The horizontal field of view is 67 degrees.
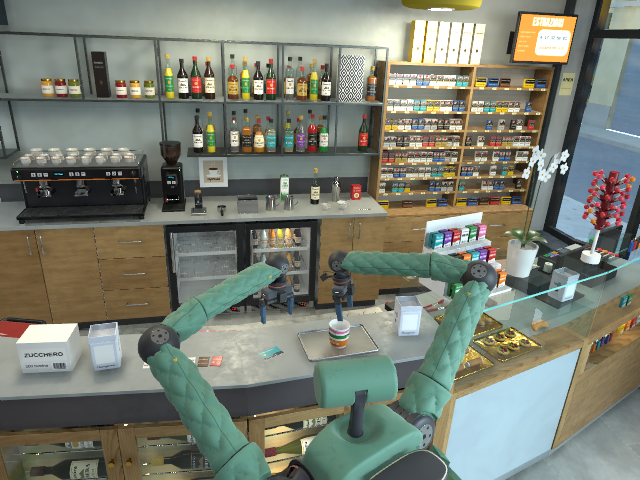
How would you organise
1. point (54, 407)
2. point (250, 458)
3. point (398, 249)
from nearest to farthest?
point (250, 458), point (54, 407), point (398, 249)

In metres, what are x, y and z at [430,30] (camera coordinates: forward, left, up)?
(3.959, -0.908, 1.721)

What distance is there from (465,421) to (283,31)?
10.418 ft

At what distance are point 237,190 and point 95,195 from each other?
3.814 ft

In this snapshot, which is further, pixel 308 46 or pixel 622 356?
pixel 308 46

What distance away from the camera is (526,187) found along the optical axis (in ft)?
15.374

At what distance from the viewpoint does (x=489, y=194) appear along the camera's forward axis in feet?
16.072

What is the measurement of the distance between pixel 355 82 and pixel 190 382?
318.7cm

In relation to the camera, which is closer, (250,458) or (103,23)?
(250,458)

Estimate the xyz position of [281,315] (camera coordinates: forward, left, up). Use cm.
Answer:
(428.3, 34.2, -67.1)

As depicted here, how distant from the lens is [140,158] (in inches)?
149.73

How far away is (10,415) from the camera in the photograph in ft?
5.568

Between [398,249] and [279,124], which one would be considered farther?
[398,249]

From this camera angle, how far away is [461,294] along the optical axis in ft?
5.152

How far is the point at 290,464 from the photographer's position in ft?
4.223

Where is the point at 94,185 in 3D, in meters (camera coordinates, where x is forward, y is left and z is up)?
(3.697, 1.730, 0.418)

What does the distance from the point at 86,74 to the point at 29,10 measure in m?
0.538

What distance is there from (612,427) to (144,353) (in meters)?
3.167

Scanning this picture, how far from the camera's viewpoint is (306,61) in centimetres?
402.9

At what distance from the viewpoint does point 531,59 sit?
402.7 cm

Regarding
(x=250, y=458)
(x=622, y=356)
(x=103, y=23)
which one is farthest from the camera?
(x=103, y=23)

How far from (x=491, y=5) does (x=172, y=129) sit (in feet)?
9.645

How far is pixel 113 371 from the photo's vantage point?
5.845ft
